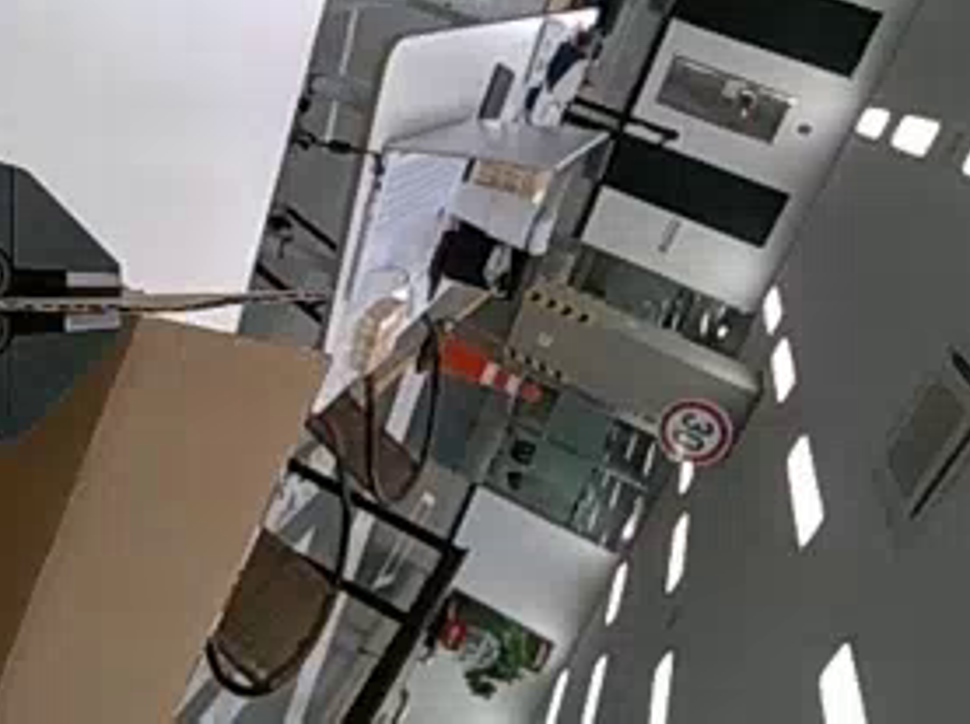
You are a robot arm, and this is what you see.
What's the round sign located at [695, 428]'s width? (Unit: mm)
446 mm
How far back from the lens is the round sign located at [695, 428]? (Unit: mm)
4829 mm
